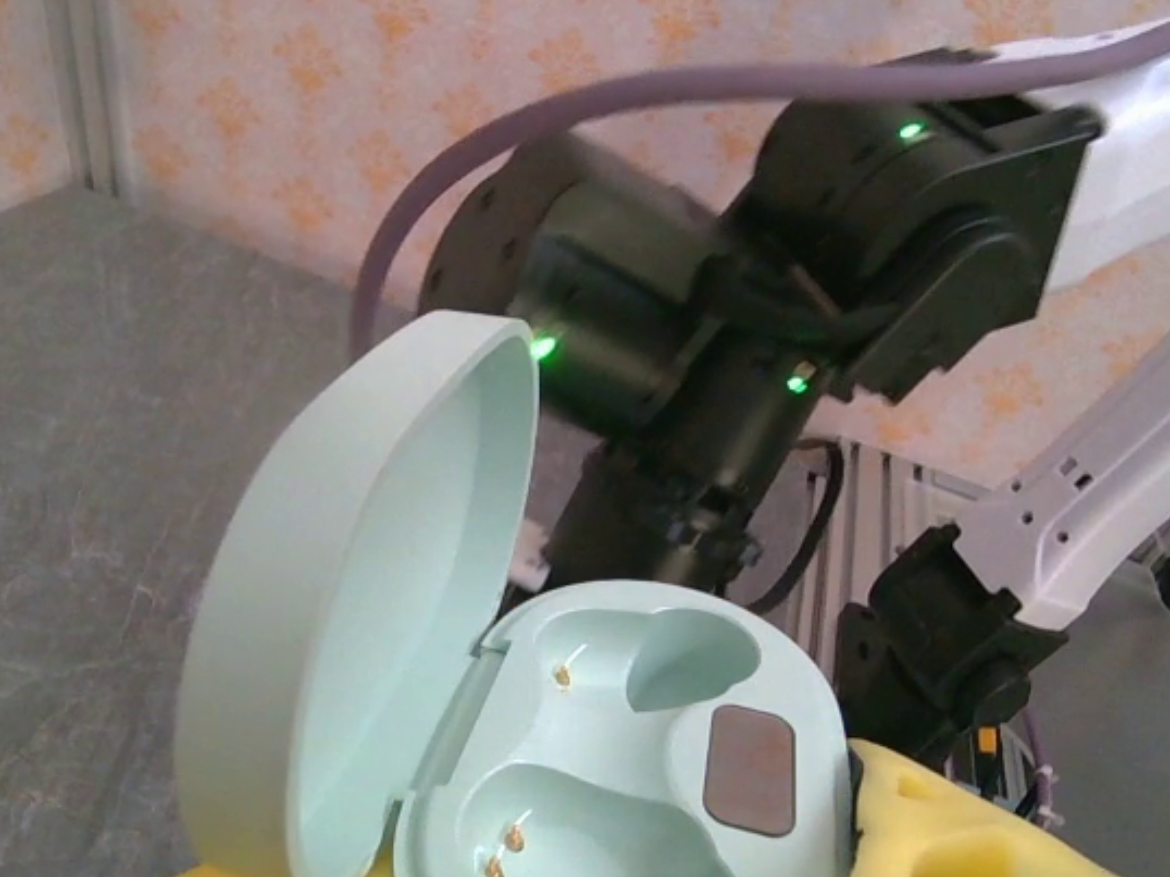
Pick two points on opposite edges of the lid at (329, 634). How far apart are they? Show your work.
True size ≈ 4.9 cm
Opposite edges: (217, 866), (484, 316)
Size in the image = √((484 − 217)² + (866 − 316)²) = 611 px
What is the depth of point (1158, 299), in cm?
63.6
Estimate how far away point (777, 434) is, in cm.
26.1
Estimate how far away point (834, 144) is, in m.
0.235
